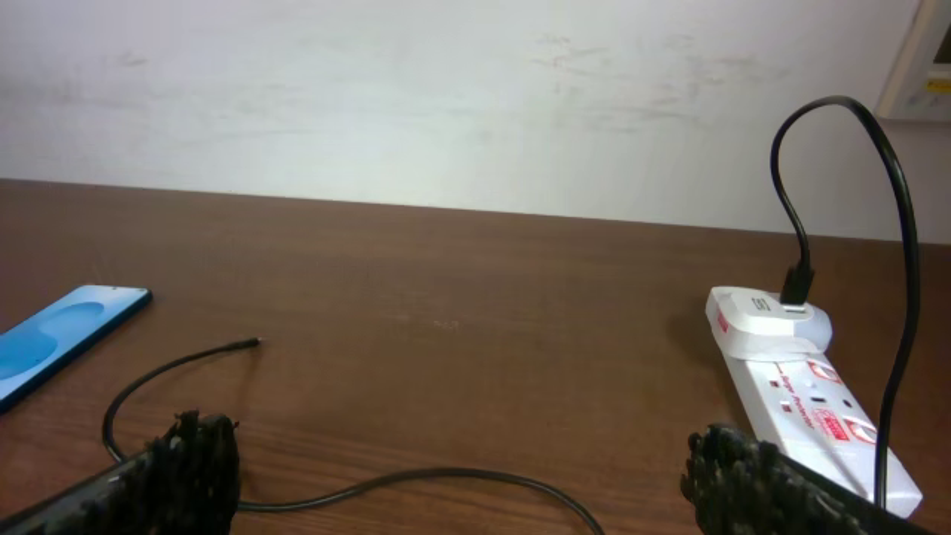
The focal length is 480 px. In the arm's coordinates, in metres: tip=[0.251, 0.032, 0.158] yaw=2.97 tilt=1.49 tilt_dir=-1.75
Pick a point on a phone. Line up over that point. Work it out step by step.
Phone: pixel (51, 339)
Spot straight below the gripper: below the image
Gap right in the image ≈ -0.333 m
Gap up in the image ≈ 0.236 m
Image right, in the arm's axes = (cos(yaw), sin(yaw)) = (cos(2.97), sin(2.97)) = (-0.985, 0.171)
Image up, in the arm's axes = (-sin(yaw), cos(yaw)) = (-0.171, -0.985)
Move = gap right · image right + gap up · image up = -0.333 · (-0.985, 0.171) + 0.236 · (-0.171, -0.985) = (0.288, -0.289) m
Target = tip + move = (0.251, 0.032) + (0.288, -0.289) = (0.539, -0.257) m
Distance to move = √(0.288² + (-0.289)²) = 0.408 m
Lined up before the move (within 0.02 m)? 0.408 ≥ 0.02, so no
